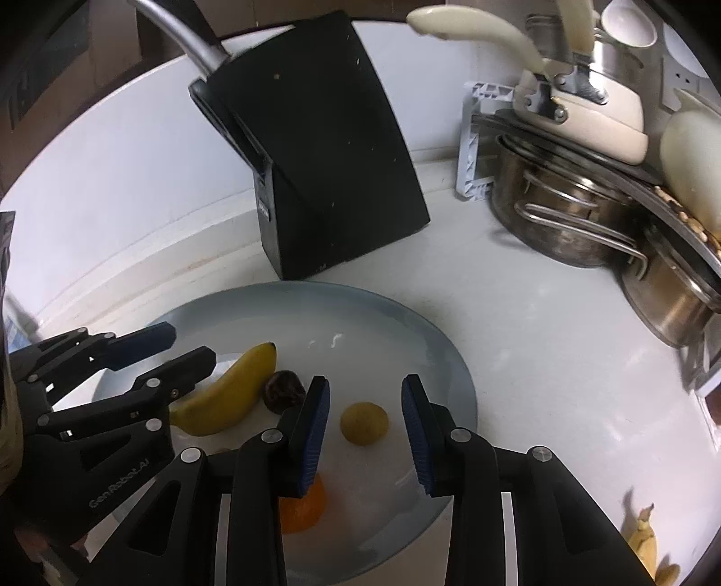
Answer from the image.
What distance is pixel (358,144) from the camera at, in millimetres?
189 millimetres
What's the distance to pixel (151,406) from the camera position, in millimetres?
85 millimetres
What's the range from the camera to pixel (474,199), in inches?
13.5 inches
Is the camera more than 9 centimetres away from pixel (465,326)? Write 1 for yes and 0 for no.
1
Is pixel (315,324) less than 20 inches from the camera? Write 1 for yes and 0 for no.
1
